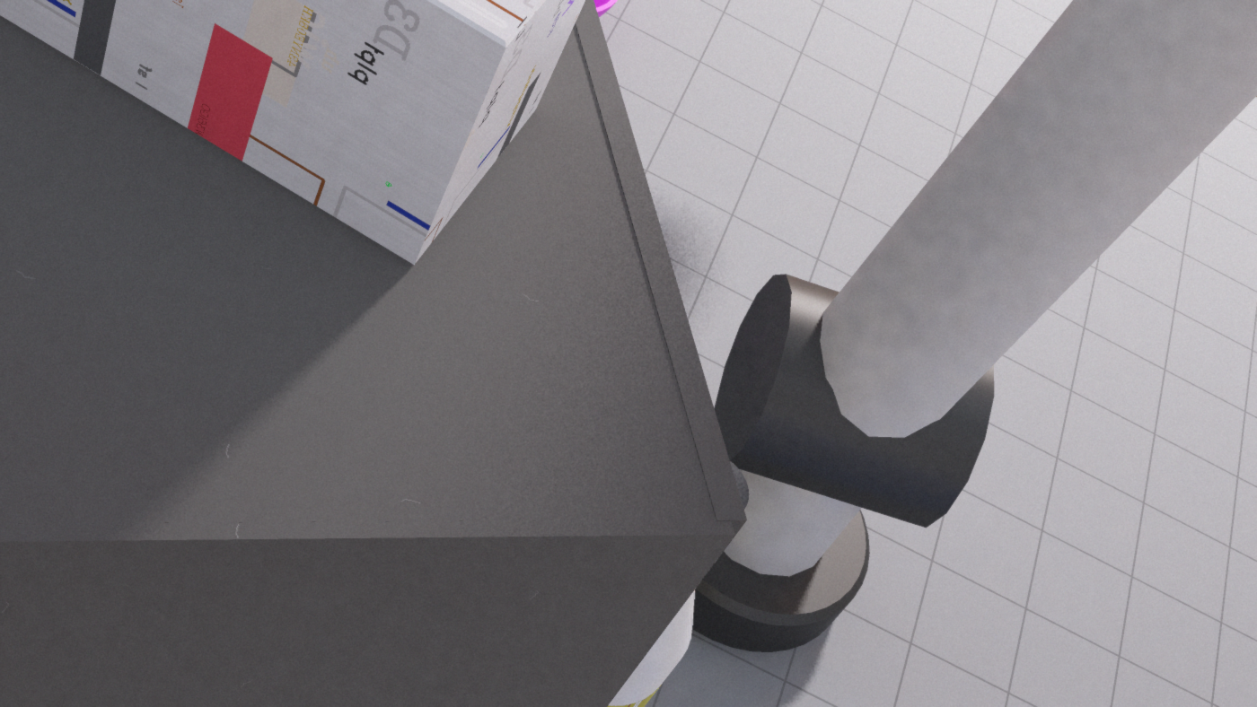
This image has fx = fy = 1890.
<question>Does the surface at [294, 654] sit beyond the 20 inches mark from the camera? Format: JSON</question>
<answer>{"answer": false}</answer>
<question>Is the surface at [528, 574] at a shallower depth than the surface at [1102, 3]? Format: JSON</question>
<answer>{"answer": true}</answer>
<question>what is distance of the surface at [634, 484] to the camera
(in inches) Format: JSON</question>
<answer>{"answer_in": 16.7}</answer>
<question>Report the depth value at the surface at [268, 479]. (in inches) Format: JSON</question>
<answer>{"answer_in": 15.4}</answer>
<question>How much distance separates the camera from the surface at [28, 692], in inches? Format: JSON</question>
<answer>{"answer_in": 16.3}</answer>
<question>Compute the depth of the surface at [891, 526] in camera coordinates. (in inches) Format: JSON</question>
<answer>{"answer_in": 39.8}</answer>
